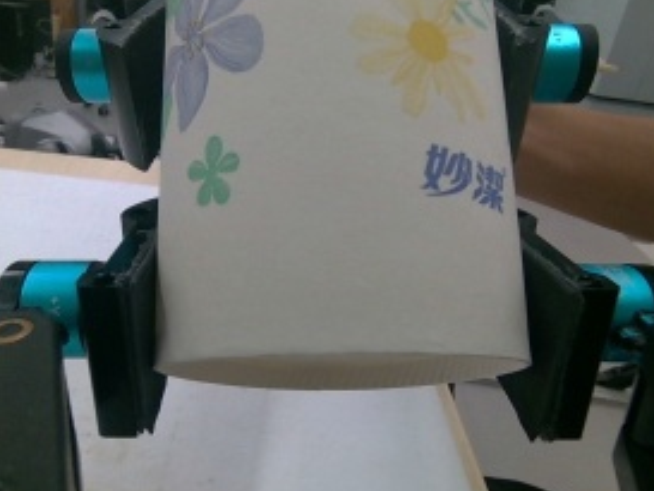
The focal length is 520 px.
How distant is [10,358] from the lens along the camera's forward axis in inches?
2.42

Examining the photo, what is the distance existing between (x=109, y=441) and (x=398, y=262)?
0.723ft

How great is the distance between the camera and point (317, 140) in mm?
69

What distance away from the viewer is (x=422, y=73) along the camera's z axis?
0.073m

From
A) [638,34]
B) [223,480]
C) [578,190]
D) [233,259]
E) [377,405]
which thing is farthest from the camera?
[638,34]

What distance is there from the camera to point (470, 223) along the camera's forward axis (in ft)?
0.241

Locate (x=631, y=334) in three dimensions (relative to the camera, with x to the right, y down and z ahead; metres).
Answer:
(0.045, 0.013, 0.083)

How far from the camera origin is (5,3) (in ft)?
10.261

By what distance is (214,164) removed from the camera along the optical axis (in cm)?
7.1

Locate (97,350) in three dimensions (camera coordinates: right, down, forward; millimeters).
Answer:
(-34, 16, 73)

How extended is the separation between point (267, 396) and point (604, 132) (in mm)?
263

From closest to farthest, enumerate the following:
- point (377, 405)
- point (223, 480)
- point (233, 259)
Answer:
point (233, 259) < point (223, 480) < point (377, 405)

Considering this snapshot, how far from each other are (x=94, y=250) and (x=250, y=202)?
0.362 m

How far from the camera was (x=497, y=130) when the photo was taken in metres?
0.081

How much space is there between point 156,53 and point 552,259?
92 millimetres

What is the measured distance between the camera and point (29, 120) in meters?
1.783

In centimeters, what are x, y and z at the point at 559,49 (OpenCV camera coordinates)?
(4.6, -3.9, 10.7)

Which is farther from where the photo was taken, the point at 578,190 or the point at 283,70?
the point at 578,190

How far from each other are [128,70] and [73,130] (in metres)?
1.972

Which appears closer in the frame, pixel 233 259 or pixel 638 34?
pixel 233 259

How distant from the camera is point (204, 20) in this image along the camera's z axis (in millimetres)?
75

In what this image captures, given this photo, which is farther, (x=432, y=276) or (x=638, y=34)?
(x=638, y=34)
